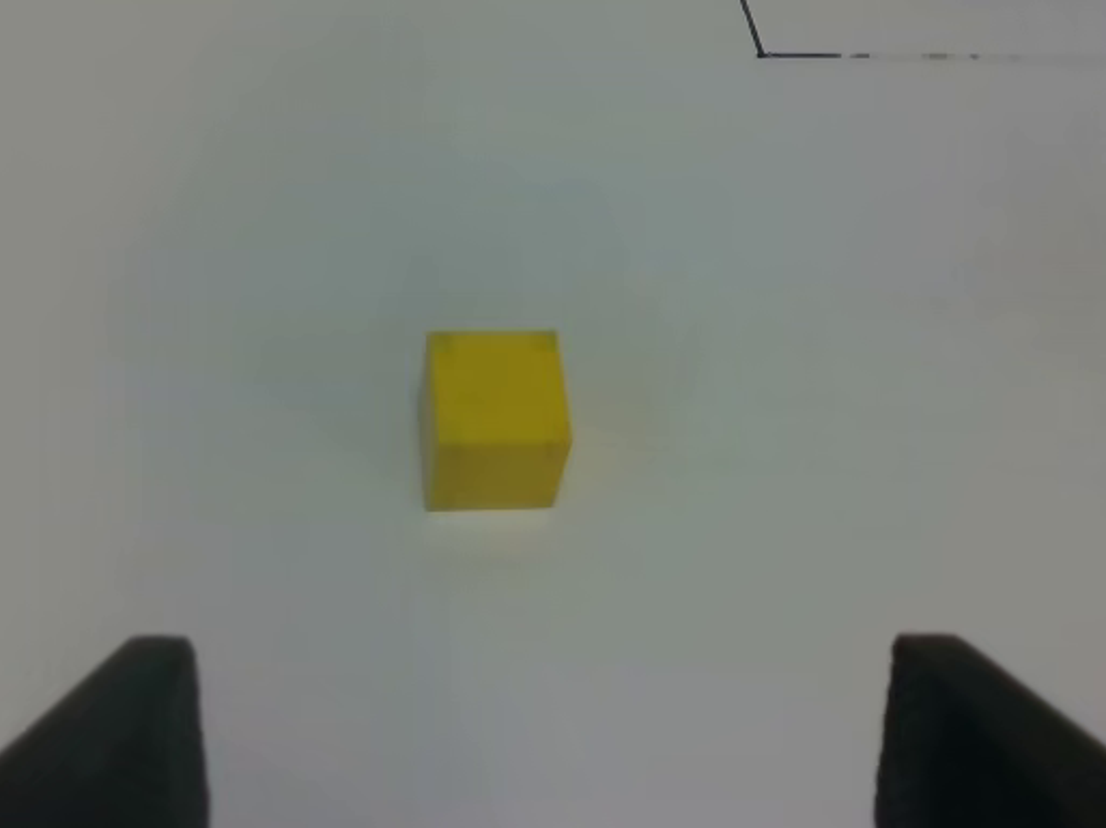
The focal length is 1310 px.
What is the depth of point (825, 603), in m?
0.391
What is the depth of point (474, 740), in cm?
35.6
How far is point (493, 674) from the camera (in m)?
0.367
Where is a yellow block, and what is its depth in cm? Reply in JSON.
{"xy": [495, 411], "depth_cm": 36.7}
